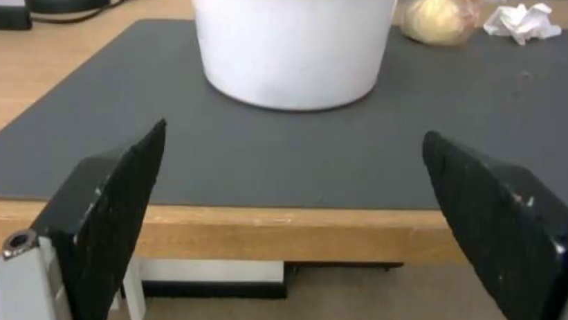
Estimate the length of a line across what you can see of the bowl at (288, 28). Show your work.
True size ≈ 17.8 cm
Opposite edges: (195, 23), (388, 34)
Size in pixels = sqrt((388 - 195)^2 + (34 - 23)^2) = 193 px
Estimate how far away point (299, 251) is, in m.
0.207
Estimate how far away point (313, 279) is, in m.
1.208
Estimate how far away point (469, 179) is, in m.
0.097
